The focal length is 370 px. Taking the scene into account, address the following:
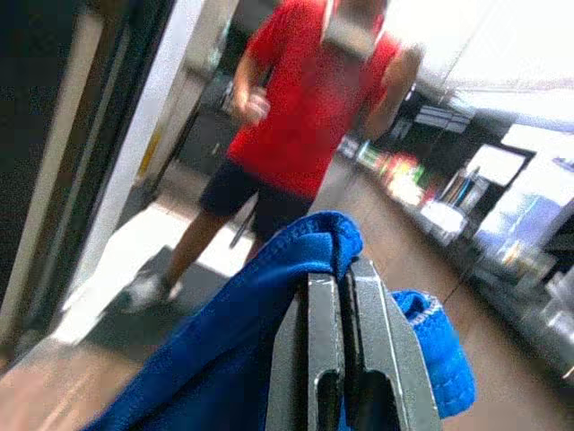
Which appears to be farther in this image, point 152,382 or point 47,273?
point 47,273

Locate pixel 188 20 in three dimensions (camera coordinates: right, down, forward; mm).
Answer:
(-245, -479, 894)

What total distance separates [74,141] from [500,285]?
101.5 centimetres

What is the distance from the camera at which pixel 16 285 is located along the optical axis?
0.816 meters

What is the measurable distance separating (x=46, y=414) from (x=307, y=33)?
114.7 centimetres

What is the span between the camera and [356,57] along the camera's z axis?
1010mm

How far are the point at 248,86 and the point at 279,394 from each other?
1.061m

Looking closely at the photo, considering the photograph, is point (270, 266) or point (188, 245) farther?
point (188, 245)

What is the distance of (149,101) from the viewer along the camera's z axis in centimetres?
88.4

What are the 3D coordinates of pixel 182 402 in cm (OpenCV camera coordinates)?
(-2.9, 5.1, 10.0)

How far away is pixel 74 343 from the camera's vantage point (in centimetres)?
104.2

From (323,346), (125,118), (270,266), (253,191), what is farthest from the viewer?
(253,191)

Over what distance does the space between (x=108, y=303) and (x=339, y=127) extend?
948 millimetres

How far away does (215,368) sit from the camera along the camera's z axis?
0.097 metres

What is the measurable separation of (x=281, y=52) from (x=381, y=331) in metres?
1.085

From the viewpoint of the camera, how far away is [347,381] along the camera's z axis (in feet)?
0.226

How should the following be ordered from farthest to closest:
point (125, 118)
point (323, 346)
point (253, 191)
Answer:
point (253, 191)
point (125, 118)
point (323, 346)

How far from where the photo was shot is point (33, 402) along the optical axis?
0.861 meters

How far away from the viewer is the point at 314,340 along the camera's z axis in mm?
69

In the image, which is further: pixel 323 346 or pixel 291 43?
pixel 291 43

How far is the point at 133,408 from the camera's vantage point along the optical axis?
0.103 m

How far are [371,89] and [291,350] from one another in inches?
42.93

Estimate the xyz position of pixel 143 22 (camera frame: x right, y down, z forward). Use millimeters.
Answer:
(-281, -374, 707)
